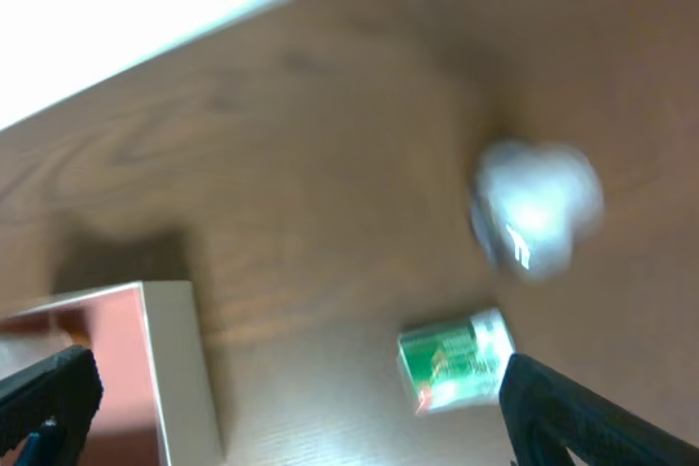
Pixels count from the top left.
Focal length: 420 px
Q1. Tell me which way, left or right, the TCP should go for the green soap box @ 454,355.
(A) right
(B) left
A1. (A) right

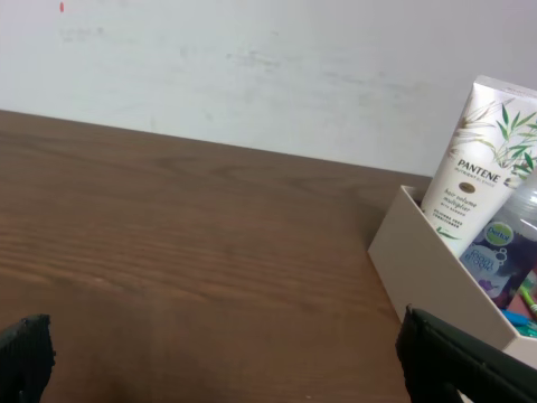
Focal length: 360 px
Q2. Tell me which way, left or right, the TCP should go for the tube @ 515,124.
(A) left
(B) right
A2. (B) right

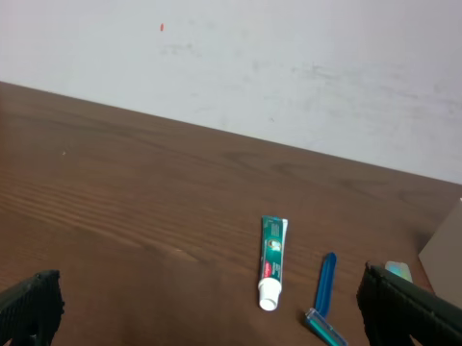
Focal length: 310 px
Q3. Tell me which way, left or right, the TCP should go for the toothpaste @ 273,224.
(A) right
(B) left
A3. (A) right

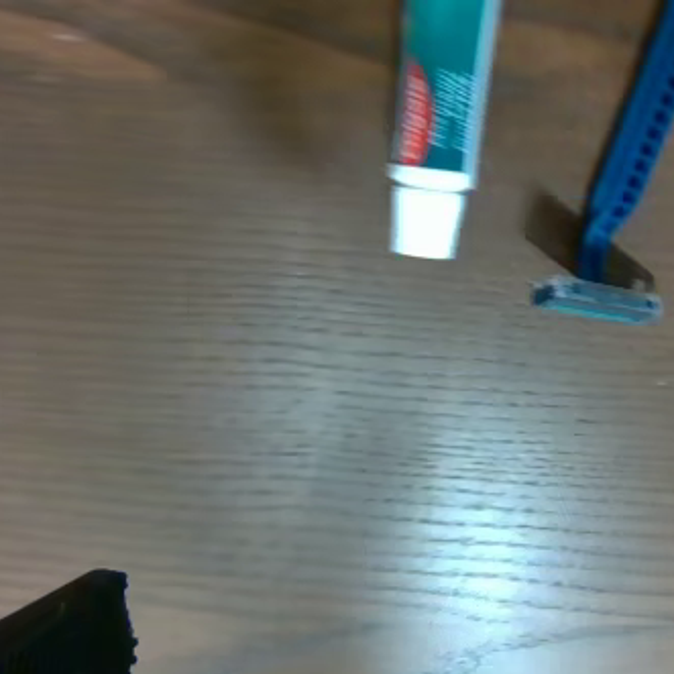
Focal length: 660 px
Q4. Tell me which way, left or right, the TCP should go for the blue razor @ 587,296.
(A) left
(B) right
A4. (B) right

